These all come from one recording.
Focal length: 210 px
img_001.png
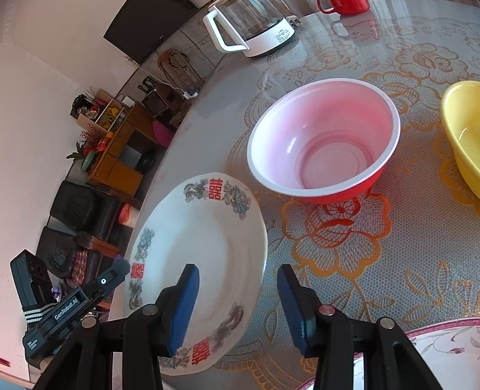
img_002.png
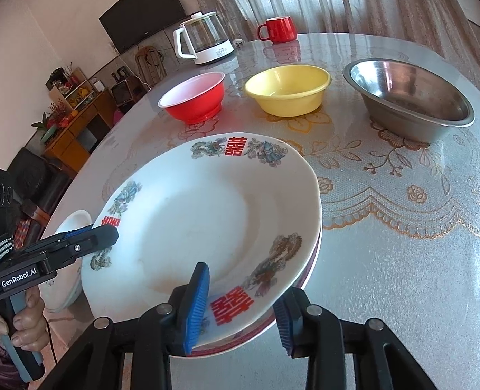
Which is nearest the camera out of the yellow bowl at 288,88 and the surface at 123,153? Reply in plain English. Comparing the yellow bowl at 288,88 with the surface at 123,153, the nearer to the camera is the yellow bowl at 288,88.
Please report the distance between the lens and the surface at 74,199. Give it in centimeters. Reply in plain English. The photo places the surface at 74,199 at a depth of 34.3 centimeters.
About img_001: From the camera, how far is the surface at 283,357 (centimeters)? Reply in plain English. The surface at 283,357 is at a depth of 11.8 centimeters.
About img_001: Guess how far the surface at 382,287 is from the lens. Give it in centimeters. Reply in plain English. The distance from the camera to the surface at 382,287 comes out to 10.6 centimeters.
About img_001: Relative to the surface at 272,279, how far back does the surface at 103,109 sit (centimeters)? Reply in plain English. The extra depth of the surface at 103,109 over the surface at 272,279 is 223.0 centimeters.
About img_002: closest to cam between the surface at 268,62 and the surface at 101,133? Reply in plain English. Comparing the surface at 268,62 with the surface at 101,133, the nearer to the camera is the surface at 268,62.
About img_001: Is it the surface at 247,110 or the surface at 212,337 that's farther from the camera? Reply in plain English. Between the surface at 247,110 and the surface at 212,337, the object deeper in the scene is the surface at 247,110.
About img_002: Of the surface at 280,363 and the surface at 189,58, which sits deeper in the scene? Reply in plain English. Of the surface at 280,363 and the surface at 189,58, the more distant from the viewpoint is the surface at 189,58.
